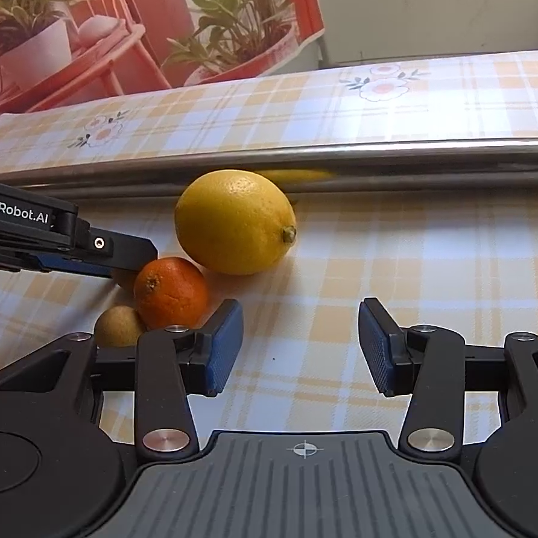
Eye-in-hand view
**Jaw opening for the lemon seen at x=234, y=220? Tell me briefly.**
Width-wise, the lemon seen at x=234, y=220 comes in at 6.2 centimetres.

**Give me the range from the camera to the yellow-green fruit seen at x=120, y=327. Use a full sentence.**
The z-distance from the camera to the yellow-green fruit seen at x=120, y=327 is 20.6 centimetres.

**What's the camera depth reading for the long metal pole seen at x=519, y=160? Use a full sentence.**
From the look of it, the long metal pole seen at x=519, y=160 is 21.7 centimetres from the camera.

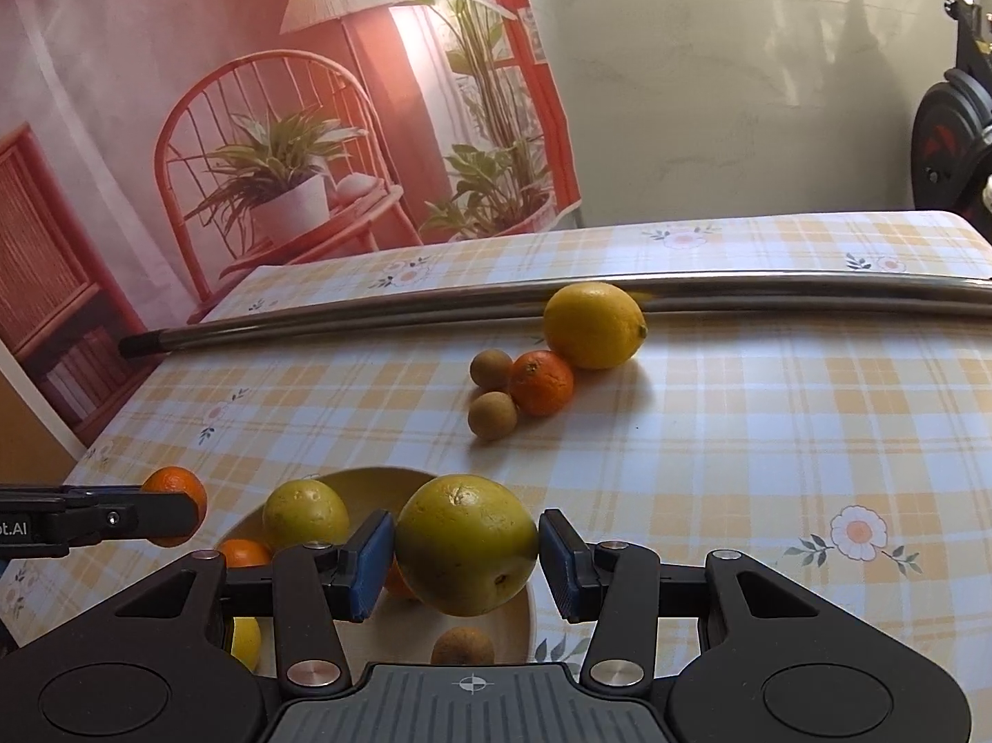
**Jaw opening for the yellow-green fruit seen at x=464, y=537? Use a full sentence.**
Width-wise, the yellow-green fruit seen at x=464, y=537 comes in at 3.9 centimetres.

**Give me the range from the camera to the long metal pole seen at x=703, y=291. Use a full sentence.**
The z-distance from the camera to the long metal pole seen at x=703, y=291 is 31.4 centimetres.

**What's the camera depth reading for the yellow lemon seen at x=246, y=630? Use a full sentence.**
From the look of it, the yellow lemon seen at x=246, y=630 is 21.2 centimetres from the camera.

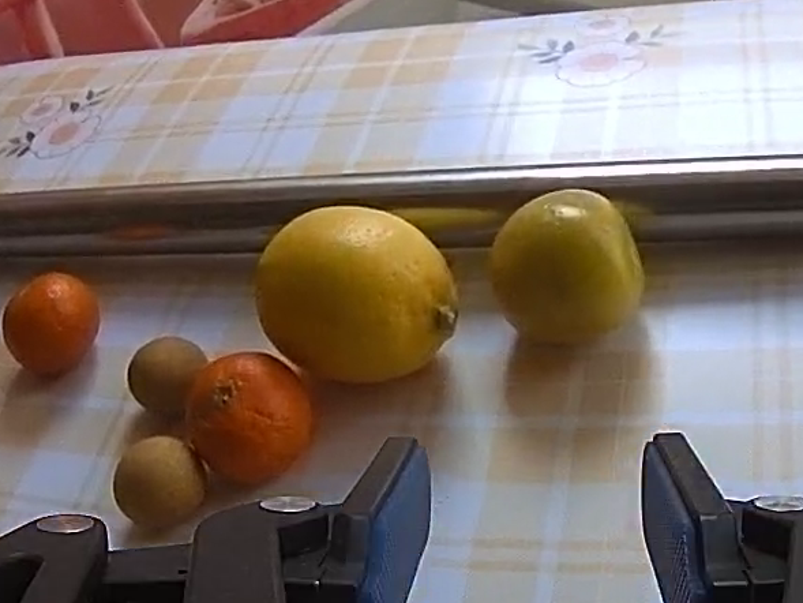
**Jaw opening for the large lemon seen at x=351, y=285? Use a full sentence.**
Width-wise, the large lemon seen at x=351, y=285 comes in at 6.1 centimetres.

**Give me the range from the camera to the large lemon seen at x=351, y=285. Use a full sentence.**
The z-distance from the camera to the large lemon seen at x=351, y=285 is 29.0 centimetres.

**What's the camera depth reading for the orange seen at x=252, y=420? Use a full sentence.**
From the look of it, the orange seen at x=252, y=420 is 28.1 centimetres from the camera.

